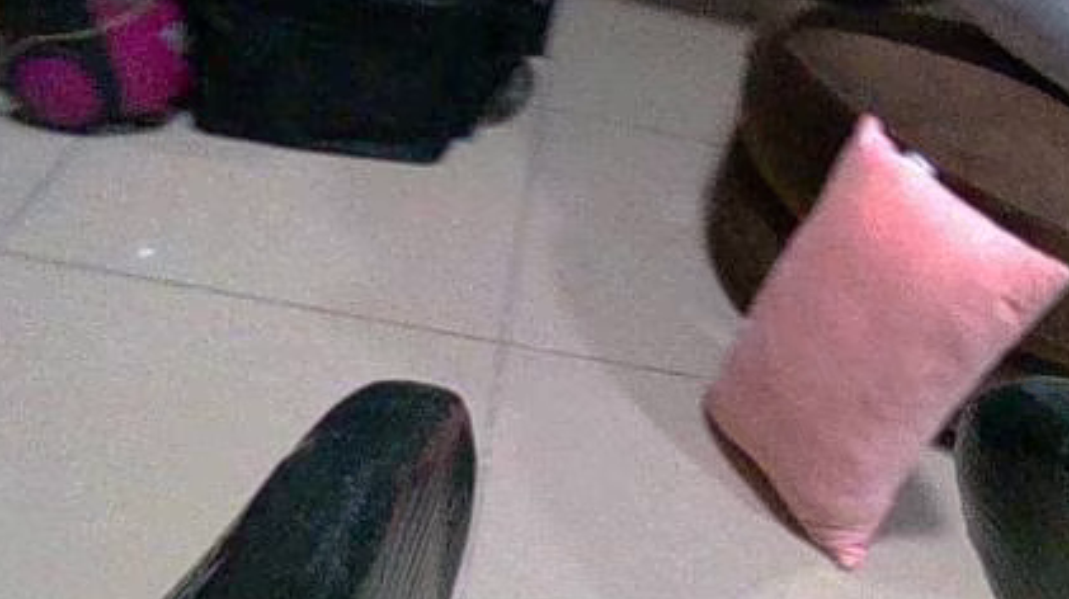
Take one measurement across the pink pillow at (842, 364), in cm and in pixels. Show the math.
Real span ≈ 32.8 cm
Edges: (762, 471), (965, 204)
Apparent span = sqrt((965 - 762)^2 + (471 - 204)^2) = 335 px
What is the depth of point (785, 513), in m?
1.078
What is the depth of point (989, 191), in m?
0.986
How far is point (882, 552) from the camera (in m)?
1.069
